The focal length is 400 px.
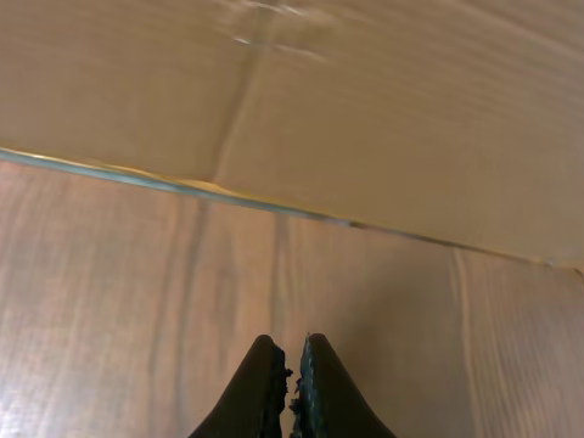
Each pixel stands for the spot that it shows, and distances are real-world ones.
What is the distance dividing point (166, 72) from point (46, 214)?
0.151 metres

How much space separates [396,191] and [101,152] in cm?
23.1

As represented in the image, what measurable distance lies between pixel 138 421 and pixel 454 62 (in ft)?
0.942

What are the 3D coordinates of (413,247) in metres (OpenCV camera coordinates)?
(0.121, 0.029, 0.394)

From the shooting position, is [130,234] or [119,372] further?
[130,234]

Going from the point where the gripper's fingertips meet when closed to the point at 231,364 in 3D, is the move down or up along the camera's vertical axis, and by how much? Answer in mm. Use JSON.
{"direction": "down", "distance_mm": 73}

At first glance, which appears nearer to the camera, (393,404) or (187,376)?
(187,376)

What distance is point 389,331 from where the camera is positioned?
347mm

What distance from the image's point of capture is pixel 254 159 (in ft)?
0.960

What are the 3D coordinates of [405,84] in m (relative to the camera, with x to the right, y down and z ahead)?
(0.063, -0.075, 0.220)

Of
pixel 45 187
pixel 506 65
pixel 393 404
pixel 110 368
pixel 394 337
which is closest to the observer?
pixel 506 65

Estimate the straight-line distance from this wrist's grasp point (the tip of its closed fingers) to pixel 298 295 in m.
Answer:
0.238

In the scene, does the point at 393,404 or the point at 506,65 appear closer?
the point at 506,65

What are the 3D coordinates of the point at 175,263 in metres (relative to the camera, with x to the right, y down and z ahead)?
(-0.090, 0.035, 0.307)

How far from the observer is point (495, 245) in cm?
40.3

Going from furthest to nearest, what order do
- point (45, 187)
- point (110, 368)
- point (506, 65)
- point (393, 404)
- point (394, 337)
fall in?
point (394, 337), point (393, 404), point (45, 187), point (110, 368), point (506, 65)

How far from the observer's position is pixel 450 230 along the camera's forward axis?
14.81 inches

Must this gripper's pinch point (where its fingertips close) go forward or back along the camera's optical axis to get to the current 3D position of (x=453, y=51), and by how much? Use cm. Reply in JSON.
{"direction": "forward", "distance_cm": 10.3}

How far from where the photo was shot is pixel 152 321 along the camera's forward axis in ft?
0.932

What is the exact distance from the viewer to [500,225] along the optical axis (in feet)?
1.193

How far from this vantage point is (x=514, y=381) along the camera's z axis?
1.219ft

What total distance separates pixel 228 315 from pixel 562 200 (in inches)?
11.21

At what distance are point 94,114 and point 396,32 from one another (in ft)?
0.638

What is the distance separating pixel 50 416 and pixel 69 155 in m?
0.183

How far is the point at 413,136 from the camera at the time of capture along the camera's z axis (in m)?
0.259

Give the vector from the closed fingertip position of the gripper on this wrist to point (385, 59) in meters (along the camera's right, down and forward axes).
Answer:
(0.049, -0.117, 0.109)

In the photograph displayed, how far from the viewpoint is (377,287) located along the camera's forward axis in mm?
361
